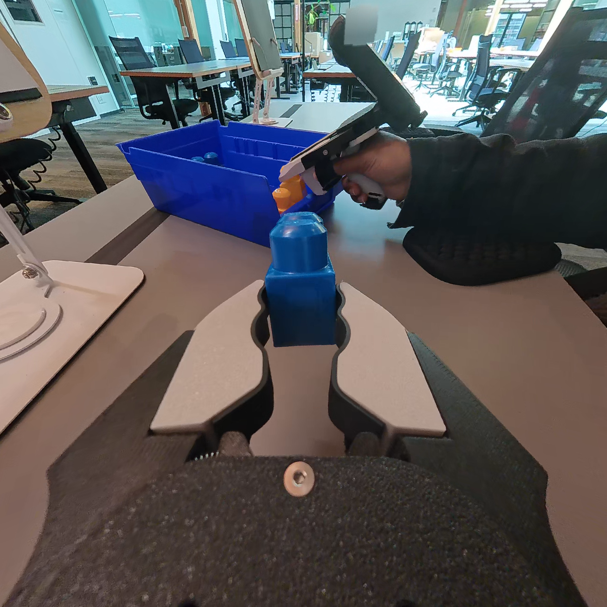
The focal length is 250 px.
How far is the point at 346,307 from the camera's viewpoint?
0.105m

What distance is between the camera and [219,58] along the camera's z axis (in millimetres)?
4891

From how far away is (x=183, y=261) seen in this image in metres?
0.342

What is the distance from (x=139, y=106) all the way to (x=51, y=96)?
71.15 inches

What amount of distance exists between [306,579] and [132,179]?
0.719 meters

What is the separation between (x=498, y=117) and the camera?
1012 mm

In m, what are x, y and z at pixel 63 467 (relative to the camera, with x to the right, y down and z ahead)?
(-0.158, 0.108, 0.168)

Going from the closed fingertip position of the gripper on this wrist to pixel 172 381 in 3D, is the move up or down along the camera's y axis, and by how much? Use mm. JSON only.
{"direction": "down", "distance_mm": 32}

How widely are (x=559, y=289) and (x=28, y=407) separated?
0.533 metres

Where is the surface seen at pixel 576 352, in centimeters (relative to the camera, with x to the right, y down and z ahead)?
(25.1, 4.6, 23.4)

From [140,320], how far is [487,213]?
430mm

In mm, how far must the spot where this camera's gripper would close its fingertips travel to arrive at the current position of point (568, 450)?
220

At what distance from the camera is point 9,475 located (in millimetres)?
170

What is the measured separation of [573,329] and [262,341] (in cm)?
32.1

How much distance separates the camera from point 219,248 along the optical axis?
0.364m

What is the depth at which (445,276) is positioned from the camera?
11.90 inches

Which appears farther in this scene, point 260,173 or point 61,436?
point 260,173

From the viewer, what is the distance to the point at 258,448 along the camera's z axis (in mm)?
181

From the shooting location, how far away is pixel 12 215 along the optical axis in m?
1.931

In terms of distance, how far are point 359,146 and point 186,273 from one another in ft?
0.884

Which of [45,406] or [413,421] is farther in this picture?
[45,406]

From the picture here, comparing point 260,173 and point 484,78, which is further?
point 484,78

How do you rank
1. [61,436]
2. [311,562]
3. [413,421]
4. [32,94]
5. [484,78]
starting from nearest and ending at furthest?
[311,562] < [413,421] < [61,436] < [32,94] < [484,78]

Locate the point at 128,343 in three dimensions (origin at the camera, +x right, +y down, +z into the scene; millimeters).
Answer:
(-170, 39, 247)

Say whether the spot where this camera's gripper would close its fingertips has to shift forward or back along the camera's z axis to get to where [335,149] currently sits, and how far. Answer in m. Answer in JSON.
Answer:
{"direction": "forward", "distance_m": 0.156}

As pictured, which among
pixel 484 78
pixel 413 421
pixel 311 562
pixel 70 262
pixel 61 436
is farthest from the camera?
pixel 484 78

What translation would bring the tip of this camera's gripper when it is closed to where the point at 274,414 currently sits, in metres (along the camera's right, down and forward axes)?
(-0.021, 0.096, 0.054)
